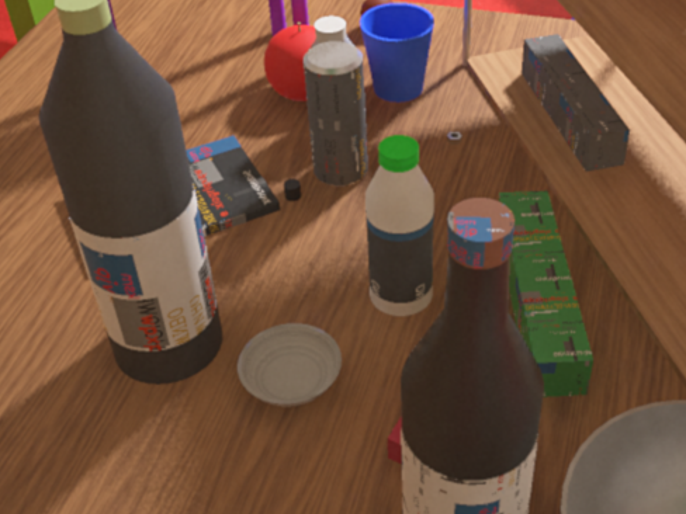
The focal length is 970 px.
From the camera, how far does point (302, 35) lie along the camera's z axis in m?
0.99

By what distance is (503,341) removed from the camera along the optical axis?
1.552 ft

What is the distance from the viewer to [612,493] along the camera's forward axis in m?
0.64

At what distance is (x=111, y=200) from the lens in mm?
635

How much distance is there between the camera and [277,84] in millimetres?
1003

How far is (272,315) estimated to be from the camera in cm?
81.2

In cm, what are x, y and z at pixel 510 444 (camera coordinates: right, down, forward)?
(8.6, 9.6, 49.7)

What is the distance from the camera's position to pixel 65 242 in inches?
35.10

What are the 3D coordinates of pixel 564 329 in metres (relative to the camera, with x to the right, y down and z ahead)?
(0.168, 0.055, 0.727)

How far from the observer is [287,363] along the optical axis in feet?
2.52

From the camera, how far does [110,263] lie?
26.63 inches
